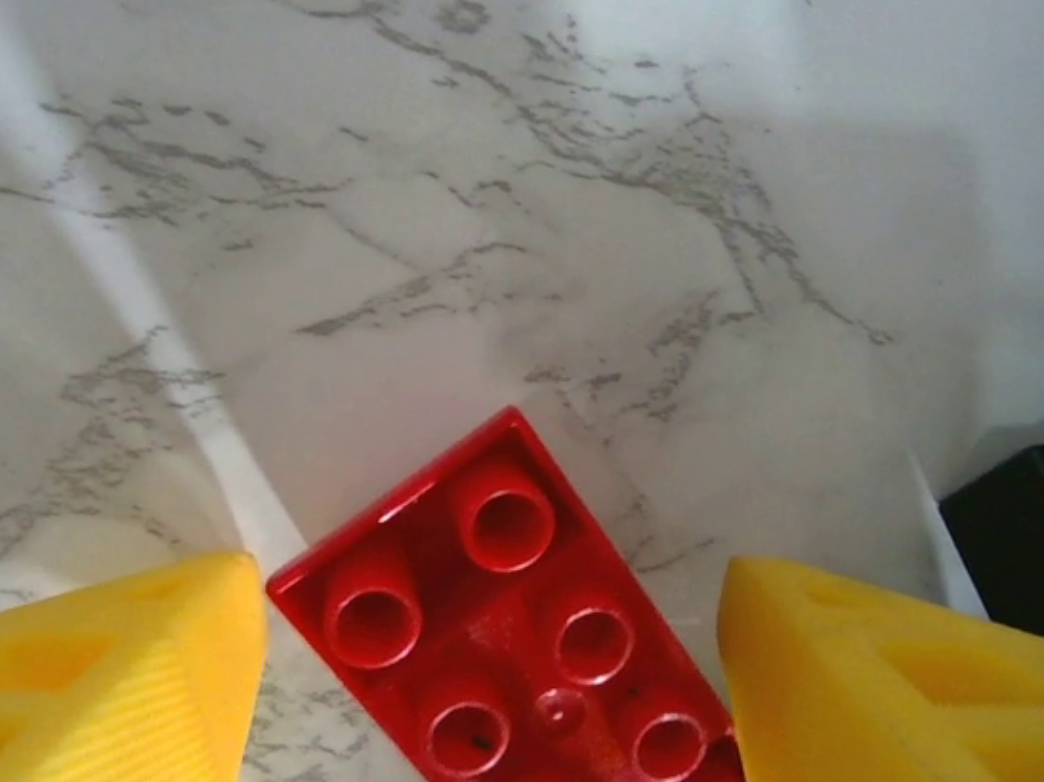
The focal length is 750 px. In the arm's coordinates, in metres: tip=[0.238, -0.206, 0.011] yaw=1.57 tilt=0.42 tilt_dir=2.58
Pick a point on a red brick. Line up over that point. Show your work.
Red brick: at (506, 655)
Going straight down, the gripper lands at: (491, 589)
Gap right in the image: about -0.002 m
Gap up in the image: about 0.000 m
Image right, in the arm's axes = (cos(yaw), sin(yaw)) = (cos(1.57), sin(1.57)) = (0.001, 1.000)
Image up, in the arm's axes = (-sin(yaw), cos(yaw)) = (-1.000, 0.001)
Move = gap right * image right + gap up * image up = -0.002 * (0.001, 1.000) + 0.000 * (-1.000, 0.001) = (0.000, -0.002) m
New position = tip + move = (0.238, -0.206) + (0.000, -0.002) = (0.238, -0.208) m
Length of the move = sqrt(0.000^2 + (-0.002)^2) = 0.002 m
Lined up before the move (within 0.02 m)? 0.002 < 0.02, so yes
